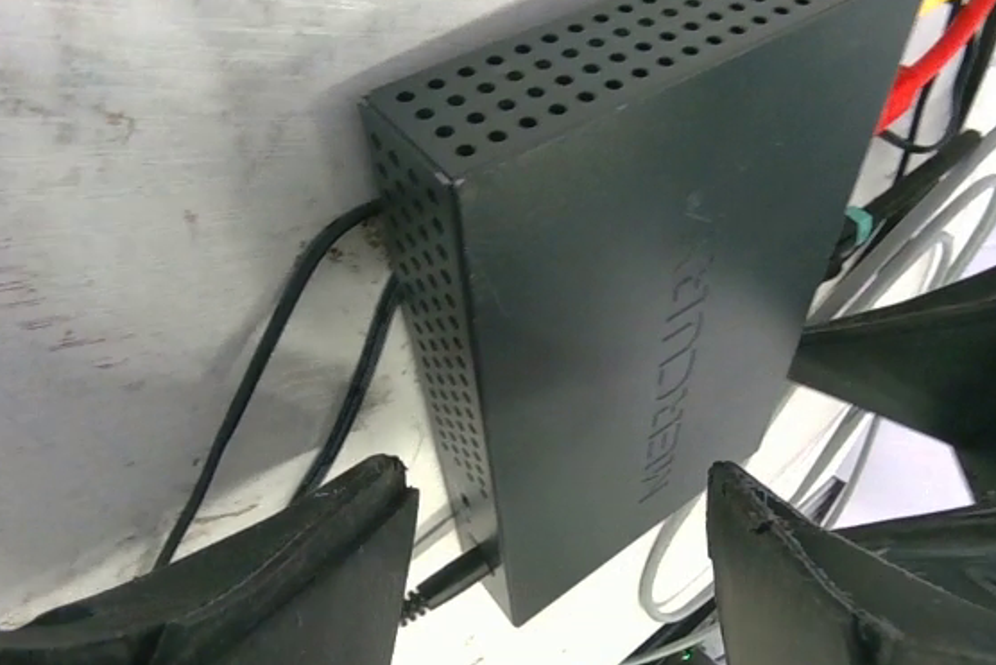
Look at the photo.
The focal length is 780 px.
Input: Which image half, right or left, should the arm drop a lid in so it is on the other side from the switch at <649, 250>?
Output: left
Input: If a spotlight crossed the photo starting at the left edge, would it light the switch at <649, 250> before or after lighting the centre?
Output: after
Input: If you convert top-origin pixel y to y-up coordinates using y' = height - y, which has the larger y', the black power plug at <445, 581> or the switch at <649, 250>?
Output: the switch
